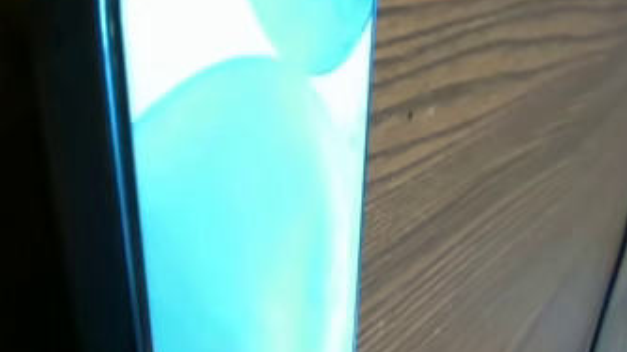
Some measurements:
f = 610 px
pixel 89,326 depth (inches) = 2.5
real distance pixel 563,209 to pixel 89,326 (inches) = 10.3
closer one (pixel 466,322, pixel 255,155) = pixel 255,155
